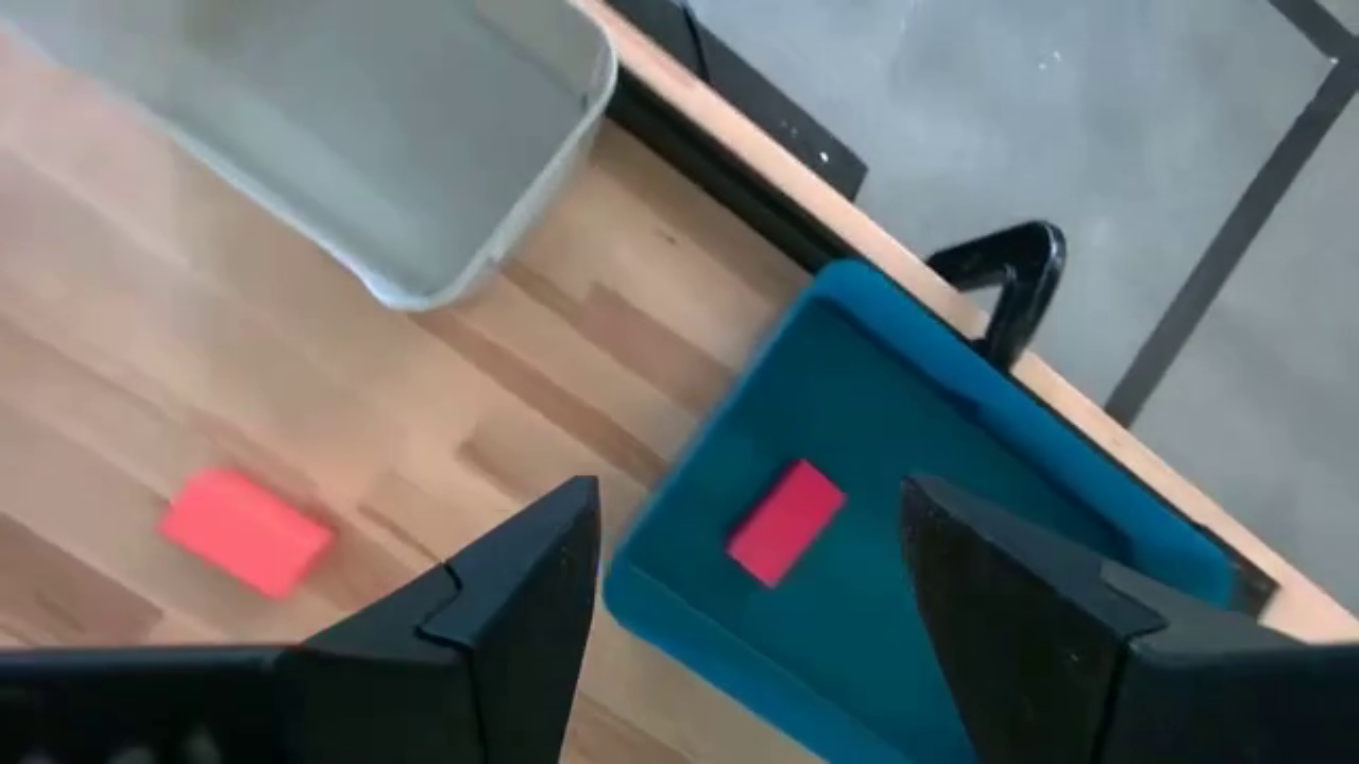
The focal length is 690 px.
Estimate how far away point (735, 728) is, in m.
0.366
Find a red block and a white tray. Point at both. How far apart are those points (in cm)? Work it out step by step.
Red block: at (228, 521), depth ≈ 30.0 cm
White tray: at (393, 115), depth ≈ 33.5 cm
Gap in the image plane ≈ 20.0 cm
Depth gap = 33.5 - 30.0 = 3.5 cm
Distance = sqrt(gap in the image plane^2 + depth gap^2) = sqrt(20.0^2 + 3.5^2) = 20.3 cm
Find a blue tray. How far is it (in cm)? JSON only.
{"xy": [871, 395], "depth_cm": 37.2}
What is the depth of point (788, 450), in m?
0.366
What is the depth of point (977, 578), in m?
0.082
